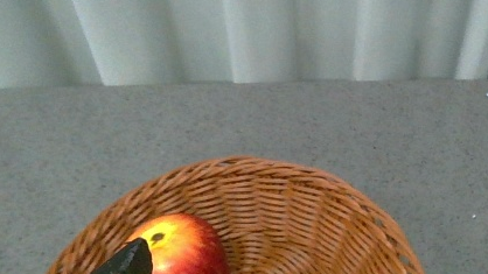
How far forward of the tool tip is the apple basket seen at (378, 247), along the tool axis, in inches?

6.1 inches.

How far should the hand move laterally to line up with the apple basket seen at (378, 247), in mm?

46 millimeters to the right, approximately.

